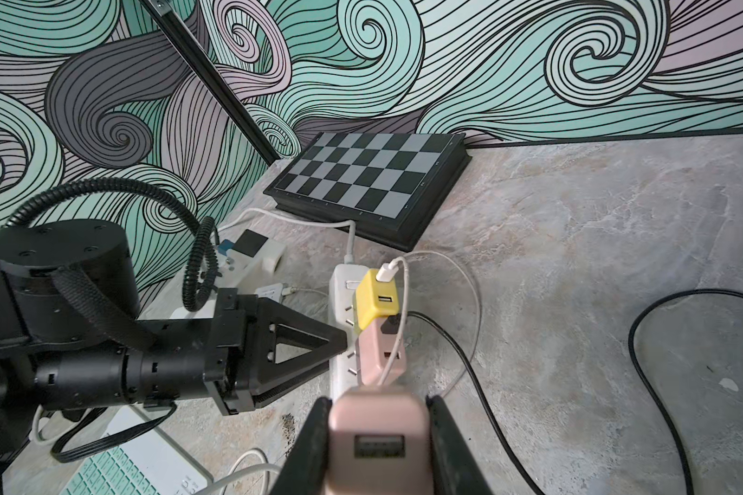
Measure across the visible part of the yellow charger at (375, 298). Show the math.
Real size ~ 4.0 cm
Endpoints: (372, 268), (378, 316)
Size in pixels = sqrt((378 - 372)**2 + (316 - 268)**2) = 48 px
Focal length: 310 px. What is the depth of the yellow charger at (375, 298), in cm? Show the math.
Depth = focal length * real size / size in pixels = 310 * 4.0 / 48 = 25.8 cm
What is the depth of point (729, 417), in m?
0.20
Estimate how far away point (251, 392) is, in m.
0.23
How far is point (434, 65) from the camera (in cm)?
46.1
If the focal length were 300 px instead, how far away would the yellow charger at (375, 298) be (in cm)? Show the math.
Depth = focal length * real size / size in pixels = 300 * 4.0 / 48 = 25.0 cm
